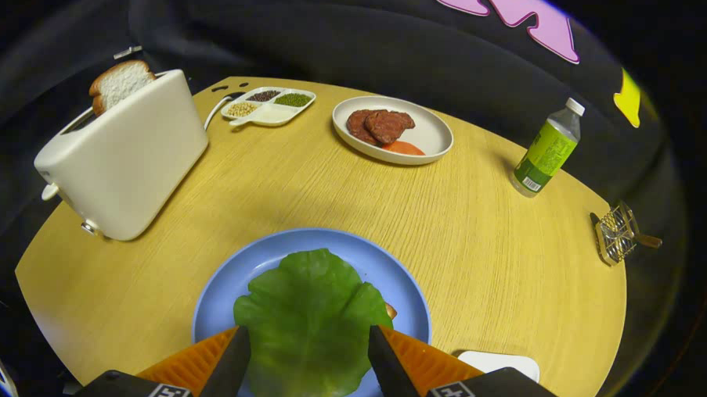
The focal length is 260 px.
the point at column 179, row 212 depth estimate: 270 millimeters.
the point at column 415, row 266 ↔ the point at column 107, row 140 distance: 344 millimeters.
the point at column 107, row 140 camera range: 150 millimeters.
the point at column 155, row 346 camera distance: 152 millimeters.
